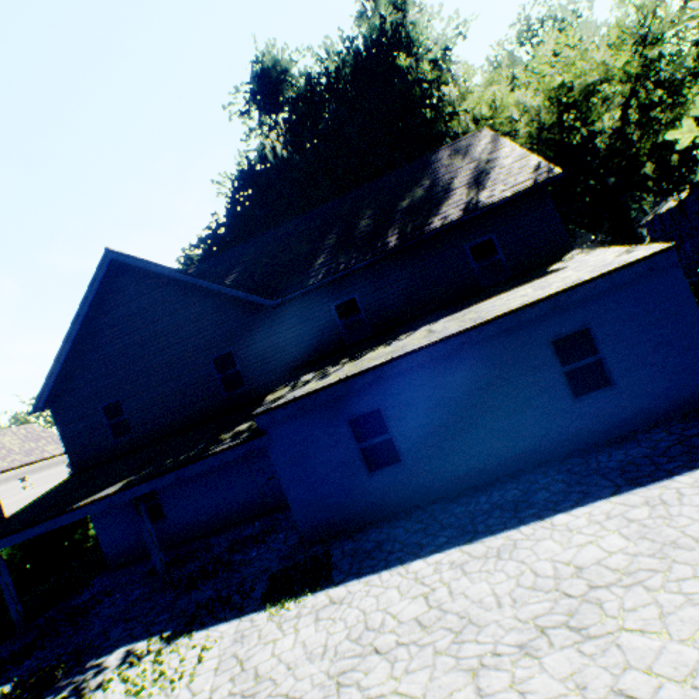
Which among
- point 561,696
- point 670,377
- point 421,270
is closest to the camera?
point 561,696

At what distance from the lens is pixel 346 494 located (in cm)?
1098

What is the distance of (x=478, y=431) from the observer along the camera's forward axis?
10.5 m

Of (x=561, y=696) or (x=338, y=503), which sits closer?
(x=561, y=696)

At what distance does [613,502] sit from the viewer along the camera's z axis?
7215 millimetres

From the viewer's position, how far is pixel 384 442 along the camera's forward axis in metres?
11.2

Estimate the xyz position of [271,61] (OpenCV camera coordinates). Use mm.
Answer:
(-5021, -18520, 29354)

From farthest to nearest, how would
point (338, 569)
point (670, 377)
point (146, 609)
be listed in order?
1. point (146, 609)
2. point (670, 377)
3. point (338, 569)

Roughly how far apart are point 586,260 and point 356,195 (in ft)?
37.0

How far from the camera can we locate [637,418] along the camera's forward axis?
9.96 metres

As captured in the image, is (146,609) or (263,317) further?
(263,317)

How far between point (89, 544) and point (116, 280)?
18.1 meters

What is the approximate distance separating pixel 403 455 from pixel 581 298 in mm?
5342

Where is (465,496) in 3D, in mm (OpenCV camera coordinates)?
(2569, 3273, 10029)

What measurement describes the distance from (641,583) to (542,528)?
7.00 ft

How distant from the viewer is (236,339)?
54.7ft

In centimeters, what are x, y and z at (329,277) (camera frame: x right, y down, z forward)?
(-69, -248, 1566)

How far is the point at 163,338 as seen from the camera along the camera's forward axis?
17.1m

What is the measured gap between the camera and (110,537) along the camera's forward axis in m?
17.5

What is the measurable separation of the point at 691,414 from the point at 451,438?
4966 millimetres

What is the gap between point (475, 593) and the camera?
6.21 m

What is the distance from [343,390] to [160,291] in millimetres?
9947

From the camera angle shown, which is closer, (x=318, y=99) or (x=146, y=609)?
(x=146, y=609)
